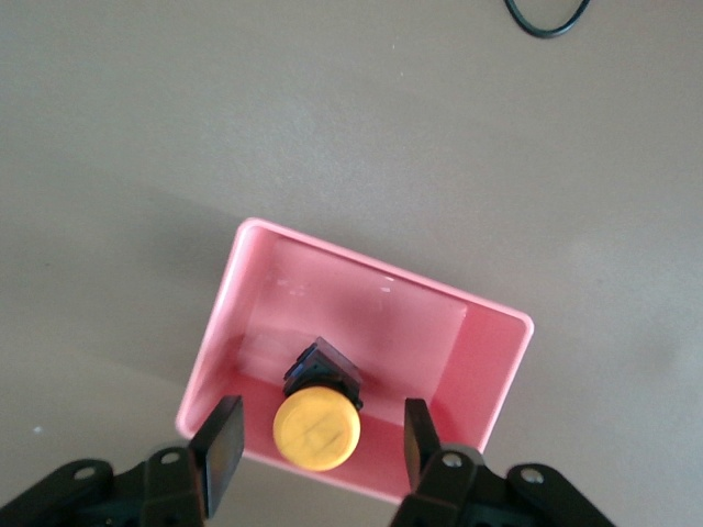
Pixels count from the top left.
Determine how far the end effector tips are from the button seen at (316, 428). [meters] around 0.029 meters
